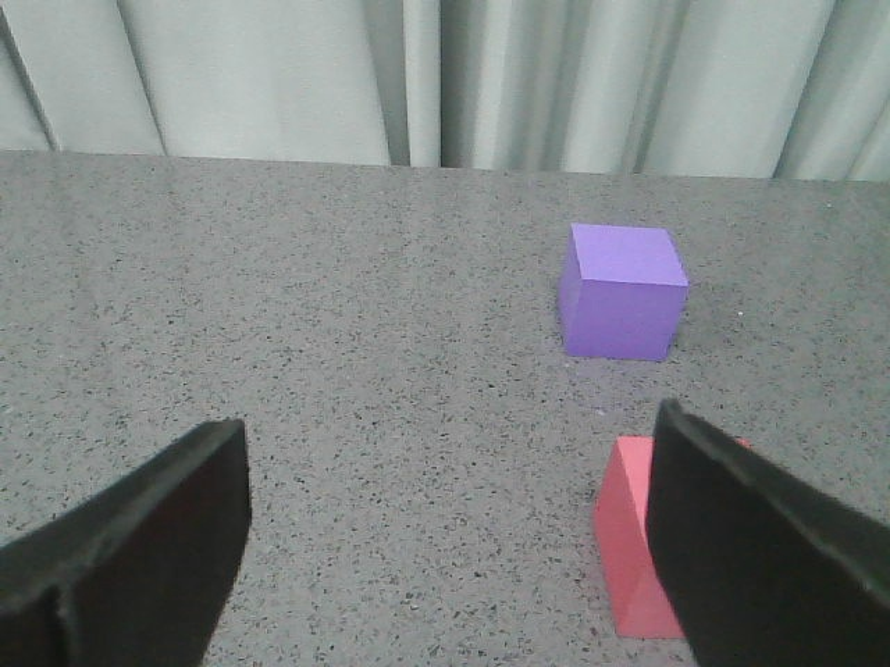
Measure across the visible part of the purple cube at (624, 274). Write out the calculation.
Physical span ≈ 8.2 cm
Endpoints: (619, 358), (627, 227)
Apparent span = √((627 − 619)² + (358 − 227)²) = 131 px
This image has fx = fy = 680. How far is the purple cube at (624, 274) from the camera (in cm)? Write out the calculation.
Depth = focal length × physical span ÷ apparent span = 680 × 8.2 ÷ 131 = 42.6 cm
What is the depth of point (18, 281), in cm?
45.4
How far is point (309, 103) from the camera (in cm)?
57.9
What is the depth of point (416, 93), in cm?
58.0
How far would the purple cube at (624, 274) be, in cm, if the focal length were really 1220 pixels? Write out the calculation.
Depth = focal length × physical span ÷ apparent span = 1220 × 8.2 ÷ 131 = 76.4 cm
